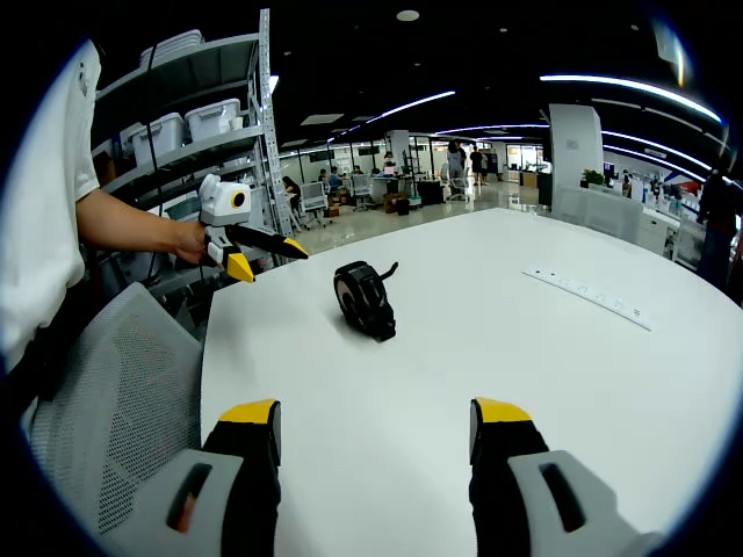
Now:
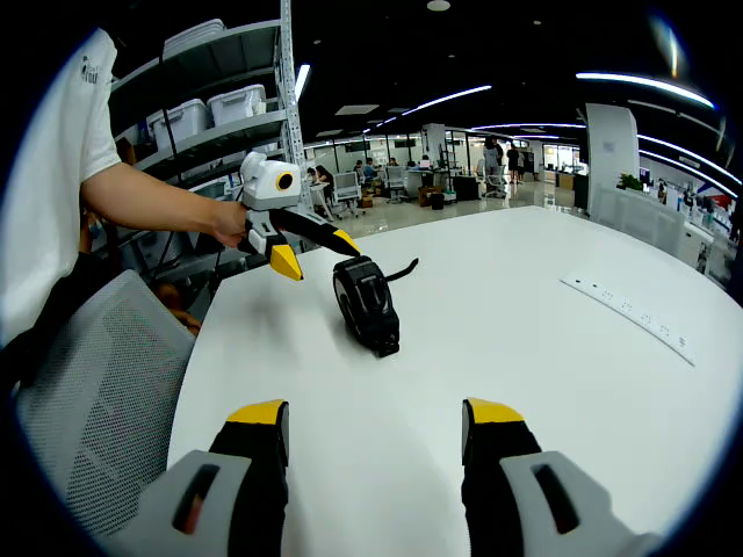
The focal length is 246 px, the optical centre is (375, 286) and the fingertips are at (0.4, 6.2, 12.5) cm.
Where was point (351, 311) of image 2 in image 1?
[354, 306]
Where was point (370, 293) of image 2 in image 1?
[371, 289]
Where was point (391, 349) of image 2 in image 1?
[389, 334]
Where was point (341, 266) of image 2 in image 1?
[343, 270]
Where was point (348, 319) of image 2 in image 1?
[350, 314]
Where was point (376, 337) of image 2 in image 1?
[376, 325]
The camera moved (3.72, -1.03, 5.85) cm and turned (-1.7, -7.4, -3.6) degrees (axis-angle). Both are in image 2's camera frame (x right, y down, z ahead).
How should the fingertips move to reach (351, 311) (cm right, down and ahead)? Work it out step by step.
In image 1: (354, 306)
Lens distortion: small
Corrected for the turn = (354, 306) rotated by (1.7, 7.4, 3.6) degrees = (385, 298)
Shift in x = 385 - 351 = 34 px
Pixels from centre = 385 - 375 = 10 px
Depth = (focal length × move right - pixels from centre × move ahead) / shift = (246 × 3.72 - 10 × 5.85) / 34 = (915.12 - 58.5) / 34 = 856.62 / 34 = 25.2 cm
Right of the camera = (x - centre x) × depth / focal length = (351 - 375) × 25.2 / 246 = -2.5 cm
Down from the camera = (y - centre y) × depth / focal length = (311 - 286) × 25.2 / 246 = 2.6 cm
Offset = (right, down, depth) - fingertips = (-2.5, 2.6, 25.2) - (0.4, 6.2, 12.5) = (-2.9, -3.6, 12.7) cm
Between the fingers? no
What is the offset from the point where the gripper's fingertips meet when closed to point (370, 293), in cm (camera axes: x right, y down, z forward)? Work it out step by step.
In image 1: (371, 289)
Lens distortion: small
Corrected for the turn = (371, 289) rotated by (1.7, 7.4, 3.6) degrees = (403, 282)
Shift in x = 403 - 370 = 33 px
Pixels from centre = 403 - 375 = 28 px
Depth = (focal length × move right - pixels from centre × move ahead) / shift = (246 × 3.72 - 28 × 5.85) / 33 = (915.12 - 163.8) / 33 = 751.32 / 33 = 22.8 cm
Right of the camera = (x - centre x) × depth / focal length = (370 - 375) × 22.8 / 246 = -0.5 cm
Down from the camera = (y - centre y) × depth / focal length = (293 - 286) × 22.8 / 246 = 0.6 cm
Offset = (right, down, depth) - fingertips = (-0.5, 0.6, 22.8) - (0.4, 6.2, 12.5) = (-0.9, -5.6, 10.3) cm
Between the fingers? no
